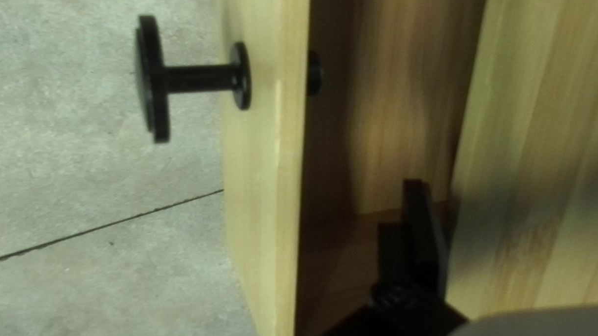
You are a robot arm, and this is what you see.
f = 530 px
Operator: is the surface at (x=51, y=81) closer than 100 mm to the camera
Write 1 for yes and 0 for no.
Robot: 0
Operator: is the surface at (x=172, y=166) closer than 600 mm to the camera
Write 1 for yes and 0 for no.
Robot: 1
Operator: is the surface at (x=258, y=56) closer than 60 mm to the camera
Write 1 for yes and 0 for no.
Robot: 0
Operator: is the surface at (x=60, y=118) closer than 150 mm to the camera
Write 1 for yes and 0 for no.
Robot: 0
